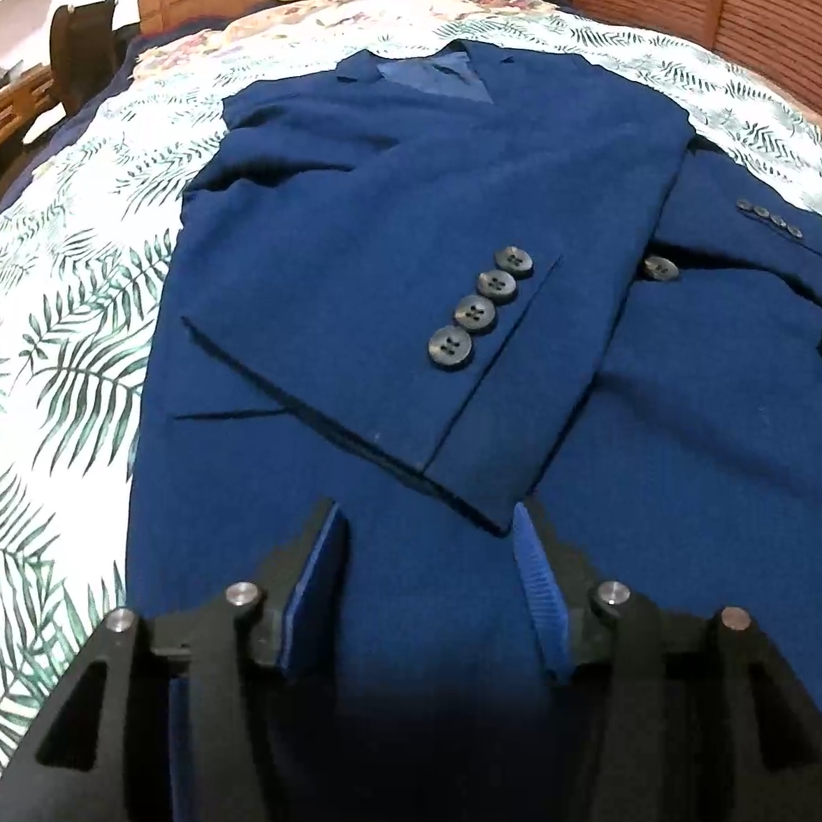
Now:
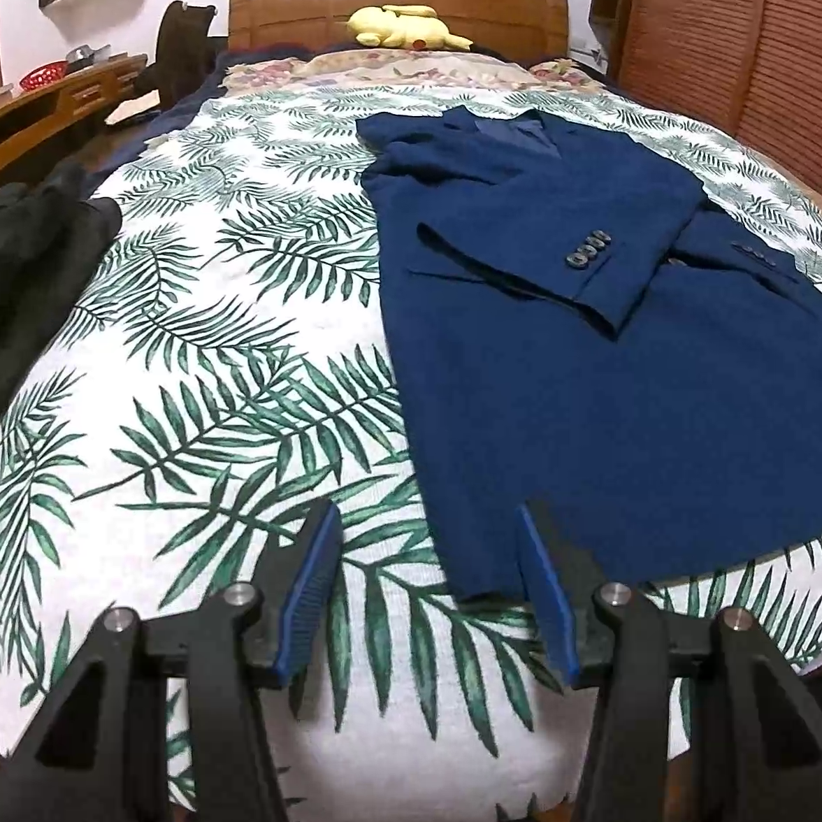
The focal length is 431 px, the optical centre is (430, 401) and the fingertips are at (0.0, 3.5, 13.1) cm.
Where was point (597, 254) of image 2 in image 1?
[496, 317]
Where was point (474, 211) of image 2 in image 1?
[281, 256]
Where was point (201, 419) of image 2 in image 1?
out of view
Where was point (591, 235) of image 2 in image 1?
[492, 265]
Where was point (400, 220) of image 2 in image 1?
[182, 295]
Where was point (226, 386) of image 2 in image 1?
[9, 626]
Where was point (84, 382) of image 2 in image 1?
out of view
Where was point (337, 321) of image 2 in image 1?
[93, 515]
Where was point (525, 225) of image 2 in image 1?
[358, 280]
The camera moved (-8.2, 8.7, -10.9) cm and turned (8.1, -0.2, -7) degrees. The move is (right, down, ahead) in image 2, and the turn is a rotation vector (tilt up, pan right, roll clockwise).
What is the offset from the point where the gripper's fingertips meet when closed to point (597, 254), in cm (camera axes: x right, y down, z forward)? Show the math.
In image 1: (496, 317)
Lens distortion: too large to triangulate
Estimated depth ≈ 25.2 cm
Right of the camera ≈ 10.8 cm
Down from the camera ≈ -9.4 cm
From the fingertips = (right, down, depth) - fingertips = (10.8, -9.4, 25.2) - (0.0, 3.5, 13.1) = (10.8, -12.9, 12.1) cm
Between the fingers? no
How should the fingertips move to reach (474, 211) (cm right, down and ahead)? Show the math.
In image 1: (281, 256)
Lens distortion: noticeable, but triangulation still works here
Corrected for the turn = (281, 256) rotated by (-8.1, 0.2, 7) degrees = (303, 305)
Disparity in x = 303 - 474 = -171 px
Pixels from centre = 303 - 430 = -127 px
Depth = (focal length * move right - pixels from centre * move ahead) / disparity = (431 * (-8.2) - (-127) * (-10.9)) / (-171) = (-3534.2 - 1384.3) / (-171) = -4918.5 / (-171) = 28.8 cm
Right of the camera ≈ 3.2 cm
Down from the camera ≈ -13.6 cm
From the fingertips = (right, down, depth) - fingertips = (3.2, -13.6, 28.8) - (0.0, 3.5, 13.1) = (3.2, -17.1, 15.7) cm
Between the fingers? no
